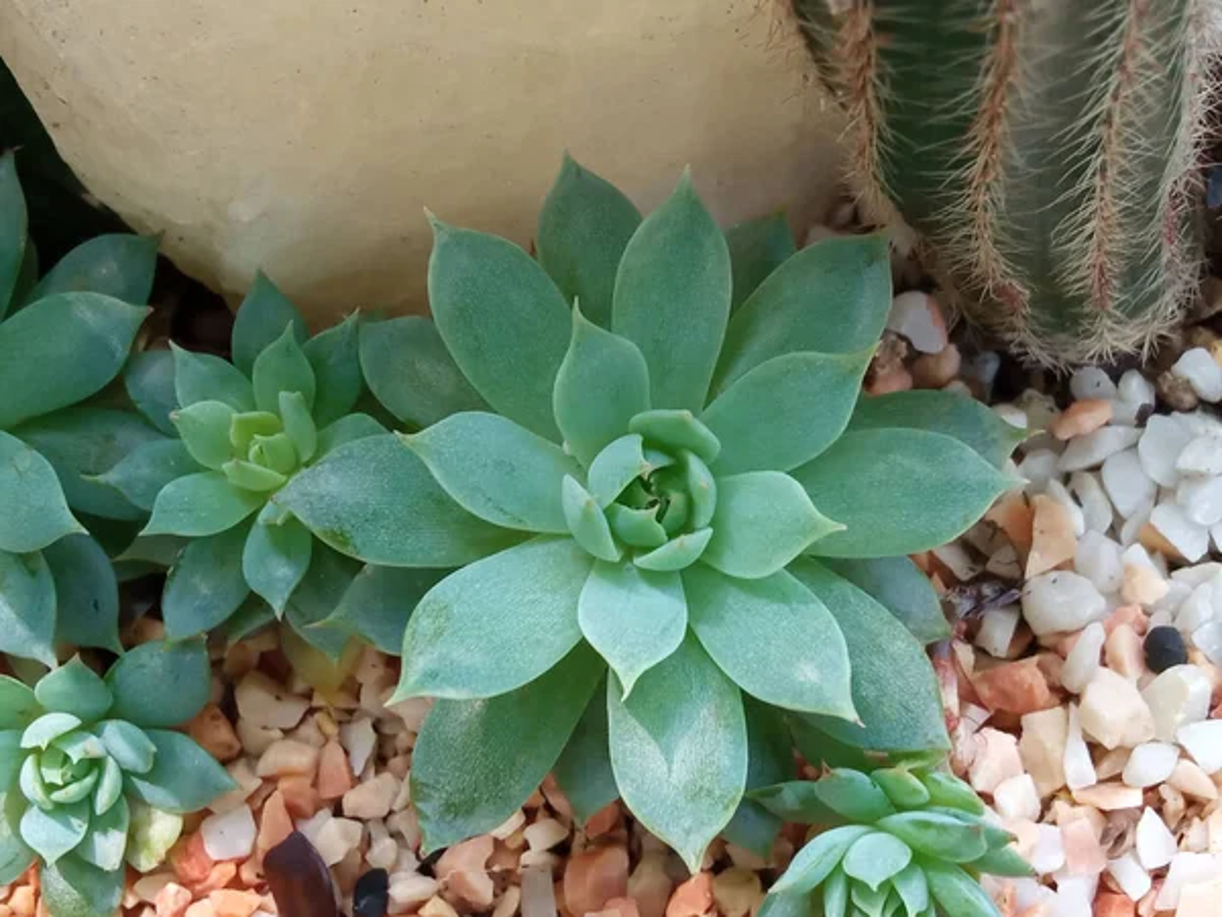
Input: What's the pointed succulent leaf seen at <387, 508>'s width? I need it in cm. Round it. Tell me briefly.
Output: Roughly 2 cm.
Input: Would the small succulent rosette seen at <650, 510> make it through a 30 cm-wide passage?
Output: Yes.
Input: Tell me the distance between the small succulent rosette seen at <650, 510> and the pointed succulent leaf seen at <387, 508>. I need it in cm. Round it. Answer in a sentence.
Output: I get 5 cm.
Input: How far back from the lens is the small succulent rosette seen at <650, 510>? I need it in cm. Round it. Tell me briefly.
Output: Around 36 cm.
